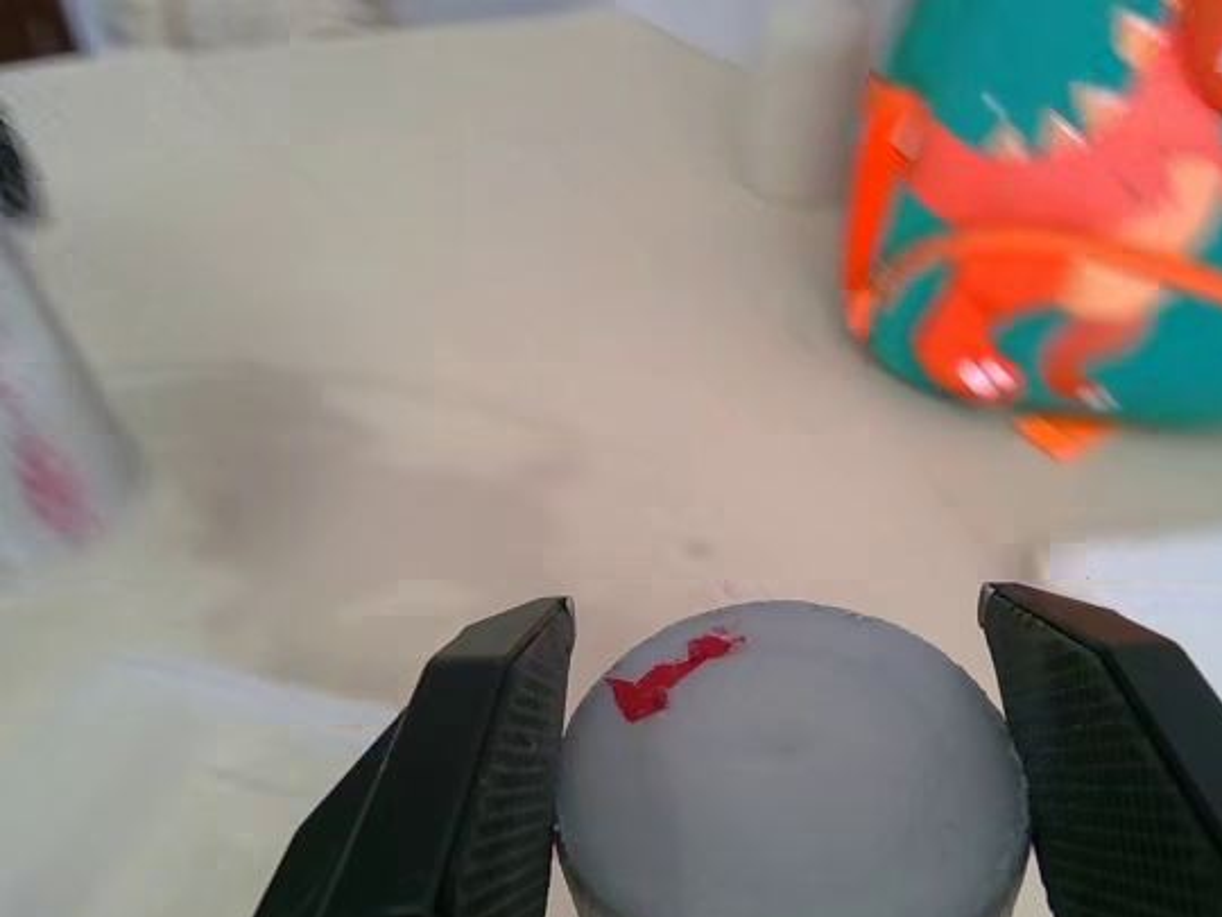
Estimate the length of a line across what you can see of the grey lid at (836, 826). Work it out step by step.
Actual size: about 4.4 cm
Endpoints: (558, 807), (1030, 840)
Apparent size = sqrt((1030 - 558)^2 + (840 - 807)^2) = 473 px
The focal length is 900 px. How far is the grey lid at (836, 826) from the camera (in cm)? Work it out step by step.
Distance from the camera = focal length * actual size / apparent size = 900 * 4.4 / 473 = 8.4 cm
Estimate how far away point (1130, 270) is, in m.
0.376
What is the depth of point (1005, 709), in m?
0.098
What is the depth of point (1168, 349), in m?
0.389
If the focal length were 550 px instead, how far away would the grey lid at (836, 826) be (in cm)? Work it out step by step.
Distance from the camera = focal length * actual size / apparent size = 550 * 4.4 / 473 = 5.1 cm
